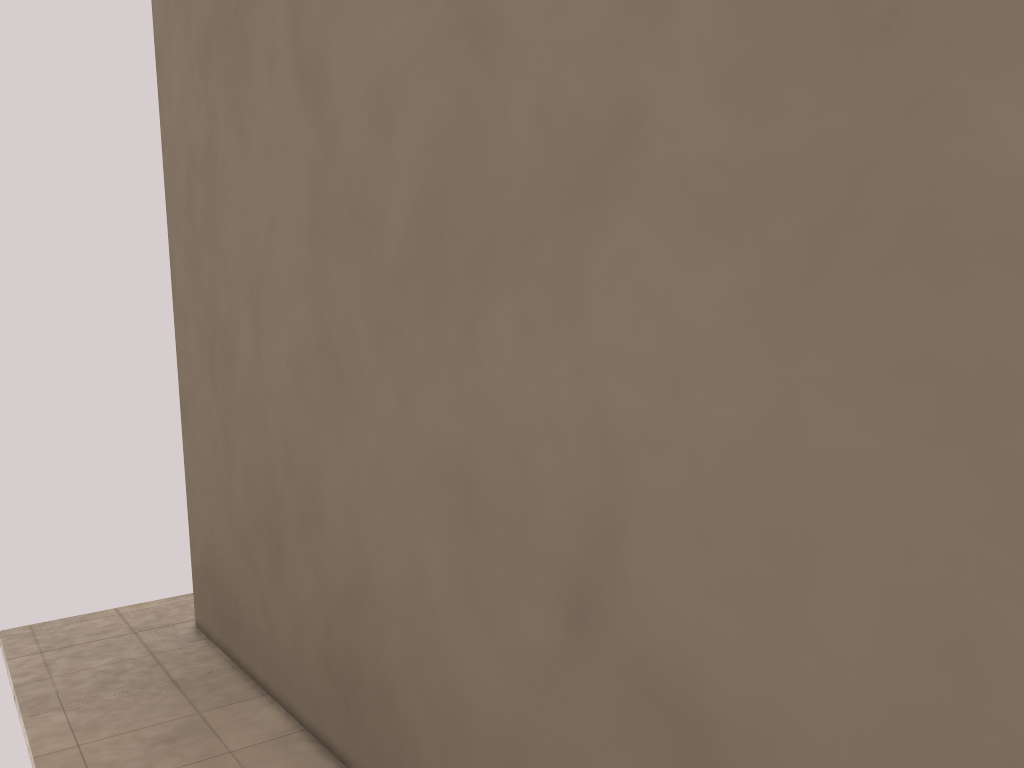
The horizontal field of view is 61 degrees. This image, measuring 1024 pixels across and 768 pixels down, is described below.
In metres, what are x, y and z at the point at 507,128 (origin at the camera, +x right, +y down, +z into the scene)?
(-0.007, -0.380, 1.293)

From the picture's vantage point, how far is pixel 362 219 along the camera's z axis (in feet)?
5.690

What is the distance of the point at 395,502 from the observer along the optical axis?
169.8 cm

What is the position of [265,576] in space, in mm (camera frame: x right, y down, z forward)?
(-686, 536, 2422)

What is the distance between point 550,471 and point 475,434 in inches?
8.21

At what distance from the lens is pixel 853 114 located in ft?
2.685

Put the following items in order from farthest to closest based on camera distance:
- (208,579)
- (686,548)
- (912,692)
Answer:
1. (208,579)
2. (686,548)
3. (912,692)

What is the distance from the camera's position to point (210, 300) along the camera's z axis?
269.2 centimetres

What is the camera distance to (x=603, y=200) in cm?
112.4

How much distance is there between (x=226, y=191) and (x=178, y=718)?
1457 millimetres

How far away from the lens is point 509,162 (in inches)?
50.96

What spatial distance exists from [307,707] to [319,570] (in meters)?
0.406

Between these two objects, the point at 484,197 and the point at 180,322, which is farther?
the point at 180,322

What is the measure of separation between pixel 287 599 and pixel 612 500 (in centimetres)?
140.1

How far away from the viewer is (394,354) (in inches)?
65.25

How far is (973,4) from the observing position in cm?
72.0

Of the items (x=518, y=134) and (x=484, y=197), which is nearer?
(x=518, y=134)

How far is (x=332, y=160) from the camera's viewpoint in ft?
6.029

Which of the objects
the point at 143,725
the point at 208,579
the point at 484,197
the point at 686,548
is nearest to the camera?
the point at 686,548

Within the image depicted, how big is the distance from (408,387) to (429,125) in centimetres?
47.0

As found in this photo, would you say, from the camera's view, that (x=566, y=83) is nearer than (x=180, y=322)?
Yes

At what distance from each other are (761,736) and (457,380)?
73.8cm

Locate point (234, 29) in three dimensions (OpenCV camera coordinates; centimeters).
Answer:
(-73.9, -94.4, 231.7)
